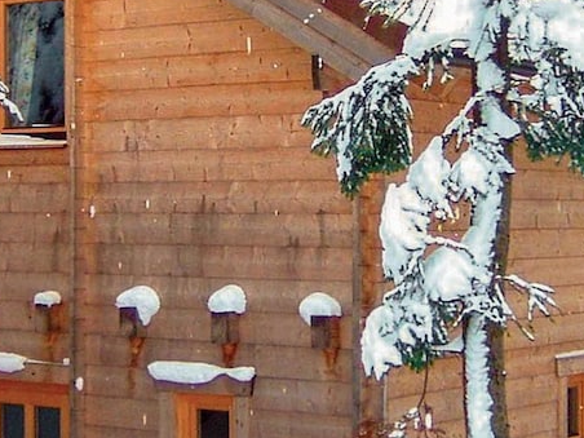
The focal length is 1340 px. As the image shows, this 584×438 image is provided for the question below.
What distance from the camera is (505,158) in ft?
21.7

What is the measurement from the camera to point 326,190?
853 centimetres

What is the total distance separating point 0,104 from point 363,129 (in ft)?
13.3

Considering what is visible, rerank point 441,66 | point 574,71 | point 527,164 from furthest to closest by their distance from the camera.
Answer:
point 527,164, point 441,66, point 574,71

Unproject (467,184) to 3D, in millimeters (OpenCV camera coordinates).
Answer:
(833, -167, 6392)

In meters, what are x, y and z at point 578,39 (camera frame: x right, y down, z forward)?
(1.33, -0.84, 6.23)

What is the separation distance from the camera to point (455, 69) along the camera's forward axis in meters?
8.27

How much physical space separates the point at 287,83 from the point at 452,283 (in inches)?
111

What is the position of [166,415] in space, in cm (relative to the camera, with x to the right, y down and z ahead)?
(-86, 133, 916)

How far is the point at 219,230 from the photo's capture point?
354 inches

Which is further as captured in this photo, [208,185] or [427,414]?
[208,185]

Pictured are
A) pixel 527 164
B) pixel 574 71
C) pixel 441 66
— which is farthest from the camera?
pixel 527 164

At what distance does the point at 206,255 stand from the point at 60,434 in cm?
203

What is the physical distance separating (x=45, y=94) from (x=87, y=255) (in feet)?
4.41

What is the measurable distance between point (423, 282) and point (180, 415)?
3271 millimetres

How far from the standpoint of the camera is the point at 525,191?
9.64 meters

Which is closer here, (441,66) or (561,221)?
(441,66)

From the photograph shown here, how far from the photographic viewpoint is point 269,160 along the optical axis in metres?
8.78

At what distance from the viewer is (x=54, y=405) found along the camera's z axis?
393 inches

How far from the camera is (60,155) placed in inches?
386

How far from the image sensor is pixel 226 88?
8954 millimetres

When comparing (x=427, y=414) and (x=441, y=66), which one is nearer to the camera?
(x=427, y=414)

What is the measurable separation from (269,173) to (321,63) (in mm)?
823
